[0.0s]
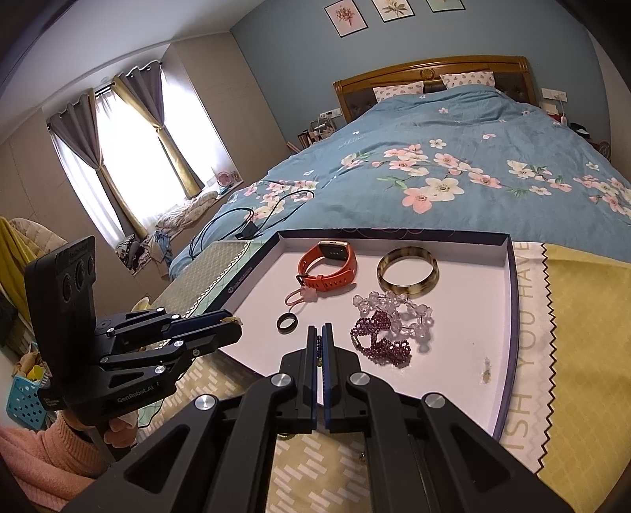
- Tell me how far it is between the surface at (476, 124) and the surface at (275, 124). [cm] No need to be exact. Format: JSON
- {"answer_cm": 236}
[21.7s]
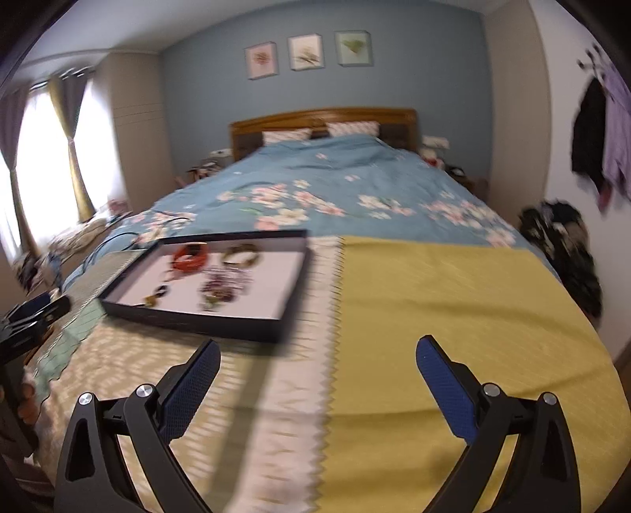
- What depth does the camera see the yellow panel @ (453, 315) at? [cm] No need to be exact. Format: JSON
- {"answer_cm": 22}
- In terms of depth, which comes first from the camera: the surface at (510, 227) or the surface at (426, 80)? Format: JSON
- {"answer": "surface at (510, 227)"}
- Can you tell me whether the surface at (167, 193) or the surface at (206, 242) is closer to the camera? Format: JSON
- {"answer": "surface at (206, 242)"}
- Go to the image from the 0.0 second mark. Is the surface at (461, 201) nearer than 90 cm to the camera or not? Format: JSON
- {"answer": true}
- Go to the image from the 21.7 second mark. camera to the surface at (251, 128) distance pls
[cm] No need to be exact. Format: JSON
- {"answer_cm": 203}
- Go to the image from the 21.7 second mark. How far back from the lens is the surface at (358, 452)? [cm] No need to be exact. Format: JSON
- {"answer_cm": 13}
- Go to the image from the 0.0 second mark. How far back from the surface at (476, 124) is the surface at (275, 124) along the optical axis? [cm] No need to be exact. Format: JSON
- {"answer_cm": 166}
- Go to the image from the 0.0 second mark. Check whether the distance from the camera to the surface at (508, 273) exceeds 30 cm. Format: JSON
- {"answer": false}
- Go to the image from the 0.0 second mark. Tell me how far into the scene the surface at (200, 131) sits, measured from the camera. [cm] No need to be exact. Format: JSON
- {"answer_cm": 207}
